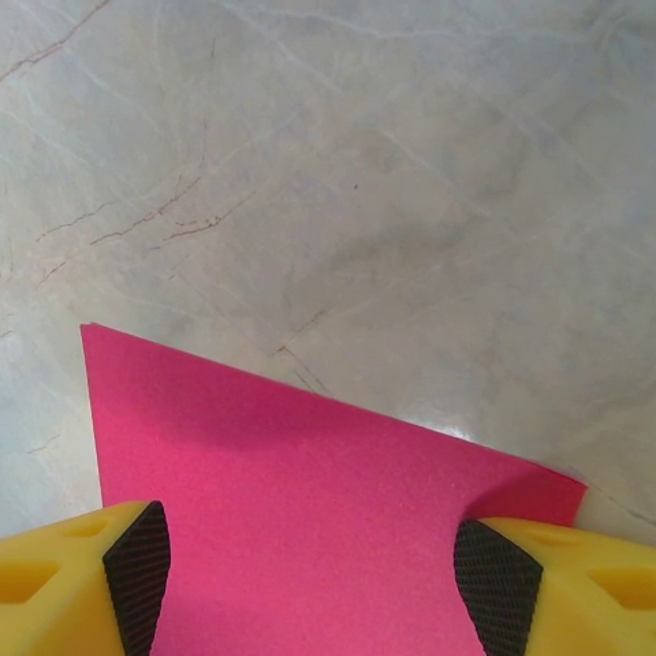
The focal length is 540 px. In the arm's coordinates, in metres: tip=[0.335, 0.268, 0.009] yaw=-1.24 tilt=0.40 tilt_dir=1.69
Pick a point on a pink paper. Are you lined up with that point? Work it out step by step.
Pink paper: pixel (315, 509)
Spot straight below the gripper: (337, 509)
Offset right in the picture ≈ -0.005 m
Offset up in the picture ≈ -0.002 m
Picture right, in the arm's axes = (cos(yaw), sin(yaw)) = (cos(-1.24), sin(-1.24)) = (0.325, -0.946)
Picture up, in the arm's axes = (-sin(yaw), cos(yaw)) = (0.946, 0.325)
Move = offset right · picture right + offset up · picture up = -0.005 · (0.325, -0.946) + (-0.002) · (0.946, 0.325) = (-0.004, 0.004) m
New position = tip + move = (0.335, 0.268) + (-0.004, 0.004) = (0.331, 0.272) m
Distance to move = √((-0.004)² + 0.004²) = 0.006 m
Lined up (within 0.02 m)? 0.006 < 0.02, so yes
